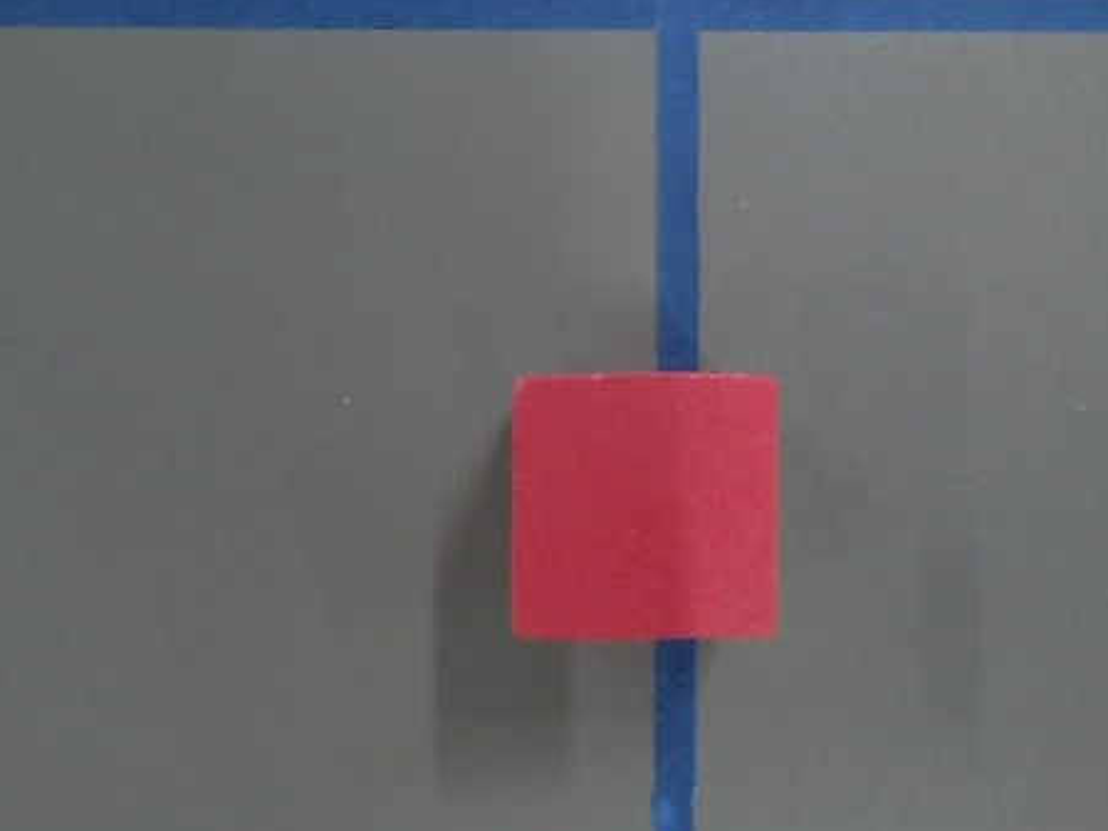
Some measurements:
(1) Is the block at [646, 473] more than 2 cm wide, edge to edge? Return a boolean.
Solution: true
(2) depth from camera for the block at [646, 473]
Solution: 21.4 cm
